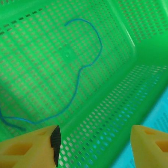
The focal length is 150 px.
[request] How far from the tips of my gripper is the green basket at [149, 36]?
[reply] 273 mm.
